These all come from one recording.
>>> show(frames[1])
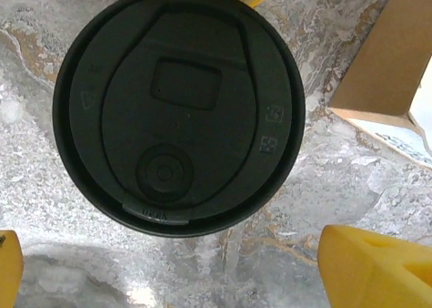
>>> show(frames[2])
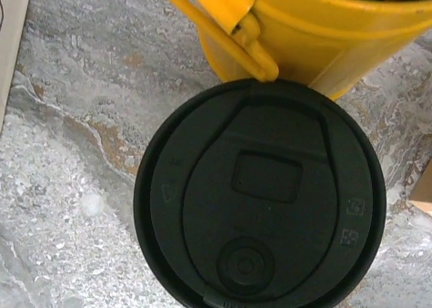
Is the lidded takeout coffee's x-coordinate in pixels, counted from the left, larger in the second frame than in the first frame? yes
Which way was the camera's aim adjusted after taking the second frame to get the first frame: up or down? down
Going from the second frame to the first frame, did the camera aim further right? yes
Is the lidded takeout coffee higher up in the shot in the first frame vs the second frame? yes
